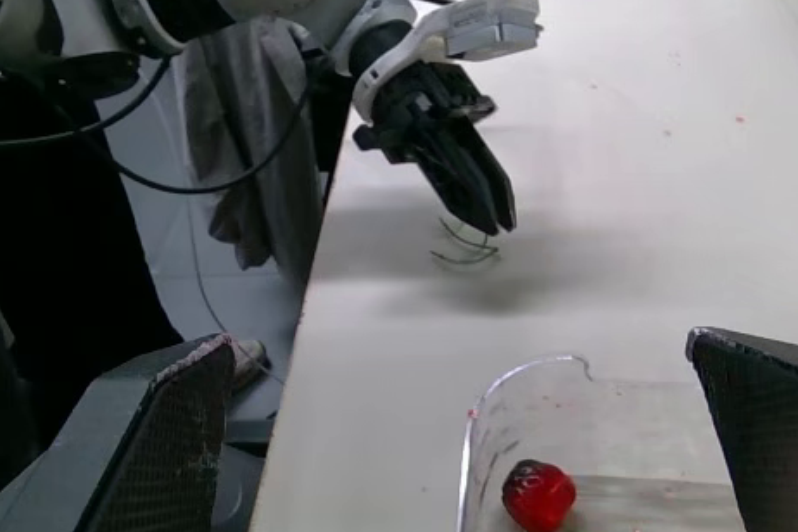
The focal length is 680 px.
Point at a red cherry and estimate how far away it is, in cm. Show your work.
Location: (539, 493)
Endpoints: (506, 478), (567, 514)
Size in pixels = √((567 − 506)² + (514 − 478)²) = 71 px
Physical size ≈ 3.0 cm
Depth = focal length × physical size ÷ size in pixels = 680 × 3.0 ÷ 71 = 28.7 cm
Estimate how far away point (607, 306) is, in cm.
39.2
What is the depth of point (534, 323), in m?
0.391
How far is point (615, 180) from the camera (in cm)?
46.8
